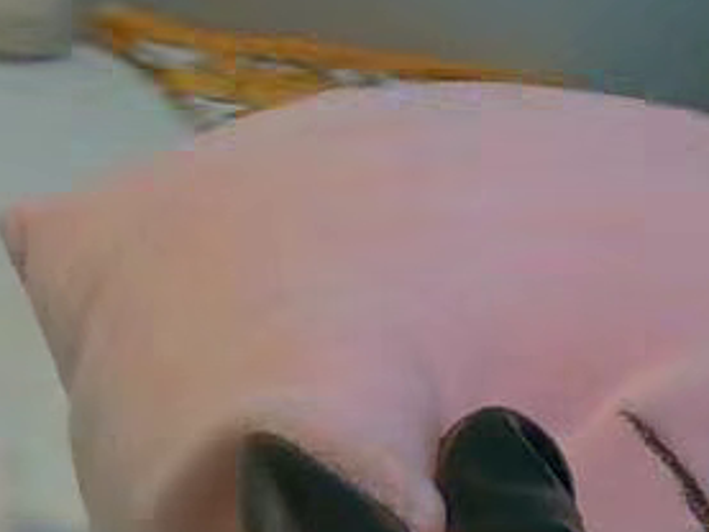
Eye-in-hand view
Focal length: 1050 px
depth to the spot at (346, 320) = 13 cm
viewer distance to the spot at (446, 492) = 8 cm
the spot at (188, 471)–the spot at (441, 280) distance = 5 cm
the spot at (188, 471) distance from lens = 11 cm
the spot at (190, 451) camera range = 11 cm
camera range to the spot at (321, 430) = 9 cm
